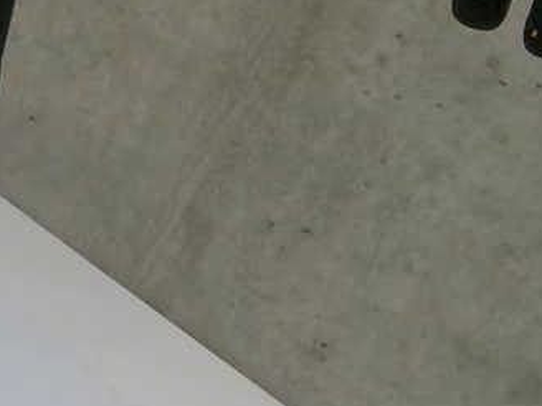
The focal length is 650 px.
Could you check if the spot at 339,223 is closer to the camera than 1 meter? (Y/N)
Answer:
Y.
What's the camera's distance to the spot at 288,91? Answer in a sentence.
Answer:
Measured from the camera, the spot at 288,91 is 0.669 meters away.
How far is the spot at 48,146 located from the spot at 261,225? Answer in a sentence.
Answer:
The real-world distance between the spot at 48,146 and the spot at 261,225 is approximately 0.272 meters.
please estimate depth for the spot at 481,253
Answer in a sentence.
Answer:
The range from the camera to the spot at 481,253 is 0.620 meters.
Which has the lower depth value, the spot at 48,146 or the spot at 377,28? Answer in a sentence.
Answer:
Of the spot at 48,146 and the spot at 377,28, the shallower in depth is the spot at 377,28.
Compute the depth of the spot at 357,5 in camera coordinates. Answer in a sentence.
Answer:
Along the camera's viewing axis, the spot at 357,5 is 0.645 meters out.
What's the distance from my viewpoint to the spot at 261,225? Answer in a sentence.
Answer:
The camera is separated from the spot at 261,225 by 0.684 meters.
